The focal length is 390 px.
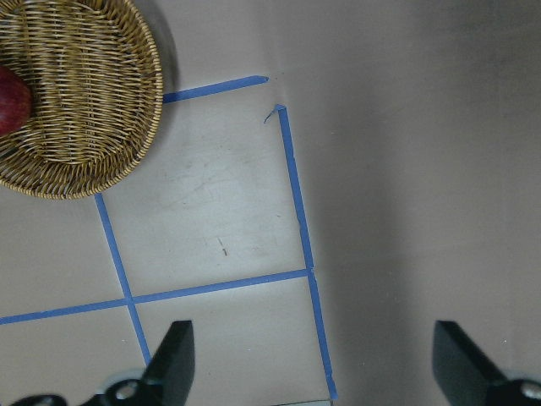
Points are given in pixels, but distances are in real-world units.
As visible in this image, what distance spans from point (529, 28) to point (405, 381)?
1.455 feet

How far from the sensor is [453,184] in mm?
452

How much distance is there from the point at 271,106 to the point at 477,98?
22.5 centimetres

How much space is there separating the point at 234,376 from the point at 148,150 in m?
0.314

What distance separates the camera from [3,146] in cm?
43.9

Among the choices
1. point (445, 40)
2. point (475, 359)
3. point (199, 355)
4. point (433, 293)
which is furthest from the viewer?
point (199, 355)

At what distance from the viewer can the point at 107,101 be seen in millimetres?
437

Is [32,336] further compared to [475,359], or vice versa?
[32,336]

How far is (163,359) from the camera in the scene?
0.390 feet

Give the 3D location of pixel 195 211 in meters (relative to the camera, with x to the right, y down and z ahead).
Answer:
(-0.093, 0.009, 0.470)

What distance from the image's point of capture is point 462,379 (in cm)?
12.1

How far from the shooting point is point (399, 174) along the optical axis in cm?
45.1

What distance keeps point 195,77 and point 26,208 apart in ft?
0.861

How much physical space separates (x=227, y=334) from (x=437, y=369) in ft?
1.313

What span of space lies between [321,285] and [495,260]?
0.693 feet

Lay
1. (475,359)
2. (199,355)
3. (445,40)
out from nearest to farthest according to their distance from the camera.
(475,359) < (445,40) < (199,355)

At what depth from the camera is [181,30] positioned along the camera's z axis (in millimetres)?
422

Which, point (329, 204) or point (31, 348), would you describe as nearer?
point (329, 204)

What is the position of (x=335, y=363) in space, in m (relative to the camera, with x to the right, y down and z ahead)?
(0.082, 0.208, 0.513)

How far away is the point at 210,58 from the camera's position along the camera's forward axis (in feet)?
1.404

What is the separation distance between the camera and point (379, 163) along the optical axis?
17.68 inches

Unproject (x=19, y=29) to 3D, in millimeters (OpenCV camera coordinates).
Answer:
(-275, -190, 421)

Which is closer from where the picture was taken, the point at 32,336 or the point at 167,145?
the point at 167,145
